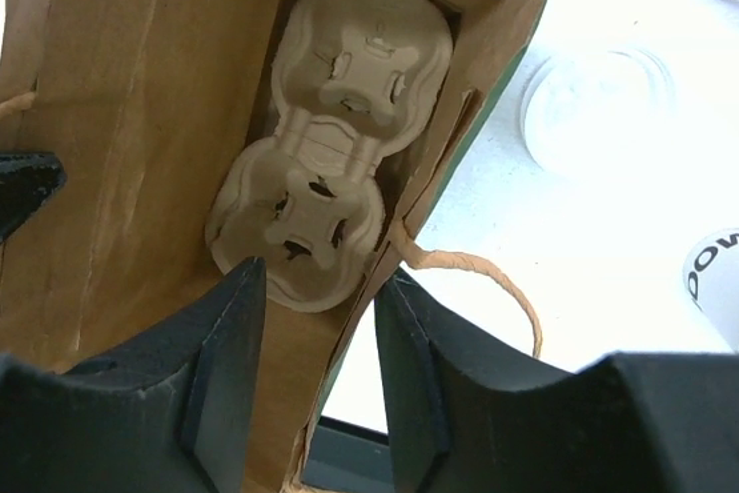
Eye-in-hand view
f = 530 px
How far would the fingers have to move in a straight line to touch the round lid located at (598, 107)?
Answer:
That's about 0.276 meters.
